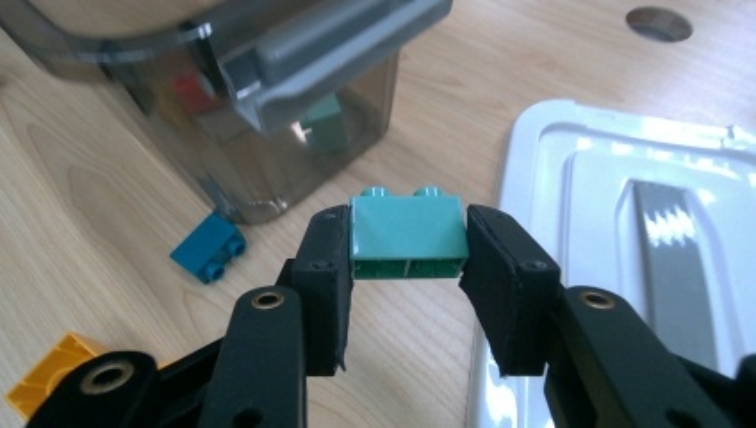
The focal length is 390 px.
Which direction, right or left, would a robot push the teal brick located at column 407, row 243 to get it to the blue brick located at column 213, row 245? left
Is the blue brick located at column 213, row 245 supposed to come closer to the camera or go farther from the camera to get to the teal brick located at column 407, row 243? closer
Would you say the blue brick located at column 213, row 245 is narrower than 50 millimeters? yes
